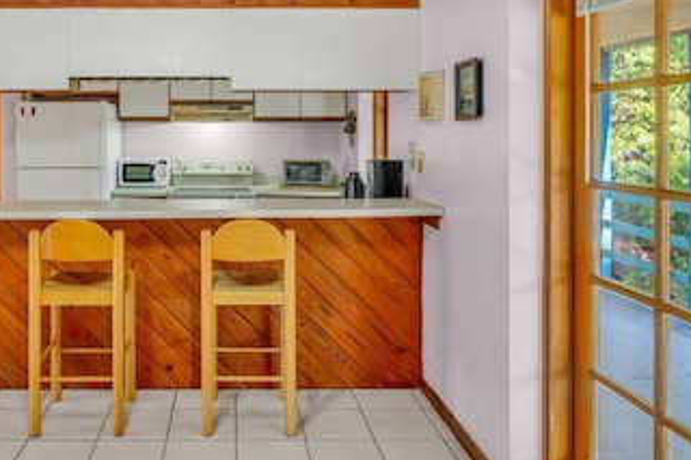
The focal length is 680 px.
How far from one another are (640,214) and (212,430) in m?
2.04

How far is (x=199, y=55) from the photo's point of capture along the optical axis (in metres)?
3.75

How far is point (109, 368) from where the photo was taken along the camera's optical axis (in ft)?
12.1

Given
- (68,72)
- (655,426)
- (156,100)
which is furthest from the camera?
(156,100)

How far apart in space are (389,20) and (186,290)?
189 cm

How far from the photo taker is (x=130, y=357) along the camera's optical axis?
3.47 m

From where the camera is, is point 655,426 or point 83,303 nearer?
point 655,426

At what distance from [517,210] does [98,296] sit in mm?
1843

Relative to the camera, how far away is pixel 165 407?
11.5 ft

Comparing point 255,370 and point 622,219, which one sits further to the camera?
point 255,370

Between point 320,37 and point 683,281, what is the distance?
93.9 inches

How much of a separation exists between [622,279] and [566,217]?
0.33 m

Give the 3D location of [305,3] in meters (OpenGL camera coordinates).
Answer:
(-0.24, 1.31, -3.85)

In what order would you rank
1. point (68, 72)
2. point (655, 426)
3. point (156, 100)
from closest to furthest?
point (655, 426) → point (68, 72) → point (156, 100)

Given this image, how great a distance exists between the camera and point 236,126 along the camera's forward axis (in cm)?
614

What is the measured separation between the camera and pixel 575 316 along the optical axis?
8.74ft

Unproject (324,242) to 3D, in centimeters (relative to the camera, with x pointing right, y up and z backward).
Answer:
(-13, -6, -378)

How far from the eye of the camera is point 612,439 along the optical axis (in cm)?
254

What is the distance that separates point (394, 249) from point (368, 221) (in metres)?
0.22

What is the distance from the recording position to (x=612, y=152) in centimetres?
242

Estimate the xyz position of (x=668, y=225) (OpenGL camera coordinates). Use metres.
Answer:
(0.93, 0.02, -2.16)

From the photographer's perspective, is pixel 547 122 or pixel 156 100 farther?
pixel 156 100

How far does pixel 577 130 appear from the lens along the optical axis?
257cm
